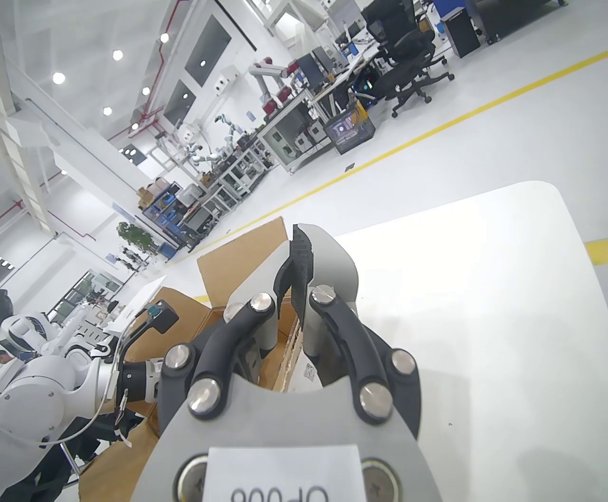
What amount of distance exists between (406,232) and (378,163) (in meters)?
1.860

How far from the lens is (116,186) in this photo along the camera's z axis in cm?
463.6

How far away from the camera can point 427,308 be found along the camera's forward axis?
359 mm

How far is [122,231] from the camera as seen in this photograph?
519.1 cm

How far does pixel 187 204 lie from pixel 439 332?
17.680 feet

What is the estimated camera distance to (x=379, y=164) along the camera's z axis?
2096 millimetres

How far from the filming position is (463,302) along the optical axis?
12.91 inches

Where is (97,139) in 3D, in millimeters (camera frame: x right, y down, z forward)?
(-4192, -2208, 4515)

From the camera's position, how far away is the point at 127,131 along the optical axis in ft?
21.209

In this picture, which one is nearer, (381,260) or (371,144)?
(381,260)

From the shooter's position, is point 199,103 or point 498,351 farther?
point 199,103

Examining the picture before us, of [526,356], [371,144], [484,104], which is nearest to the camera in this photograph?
[526,356]

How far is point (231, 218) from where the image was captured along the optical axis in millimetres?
4718

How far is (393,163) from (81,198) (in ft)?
24.894

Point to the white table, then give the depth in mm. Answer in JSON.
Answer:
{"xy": [475, 265], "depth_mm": 349}

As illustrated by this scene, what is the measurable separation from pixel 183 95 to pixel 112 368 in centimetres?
815.8

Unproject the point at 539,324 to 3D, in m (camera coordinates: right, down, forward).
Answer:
(0.289, 0.095, 0.251)

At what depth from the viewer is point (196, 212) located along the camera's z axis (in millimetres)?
5092
